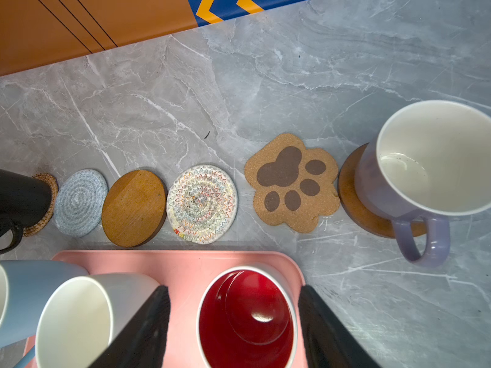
Q1. Quick one: fingertip distance to the grey woven coaster near [83, 190] (m)? Number only.
A1. 0.363

Q2. Where does the plain white cup near [94, 304] lie vertically with respect to the gripper's line of approach, according to the wrist camera (m)?
A2. down by 0.134

Q3. Need the left-right offset of the black cup near [1, 198] wrt the fingertips. [m]
A3. left by 0.338

Q4. Is the plain white cup near [94, 304] found on the right side of the jaws from the camera's view? Return a boolean.
A4. false

Q5. Still short of the plain white cup near [94, 304] after the jaws advance 0.04 m straight ahead? Return a boolean.
A5. true

